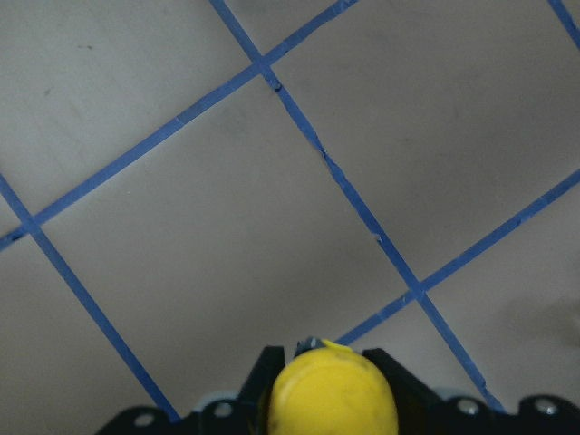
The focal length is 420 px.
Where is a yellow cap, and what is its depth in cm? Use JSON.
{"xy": [331, 390], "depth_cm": 12.4}
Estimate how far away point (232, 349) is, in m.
0.367
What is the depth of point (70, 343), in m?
0.364
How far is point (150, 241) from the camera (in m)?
0.362
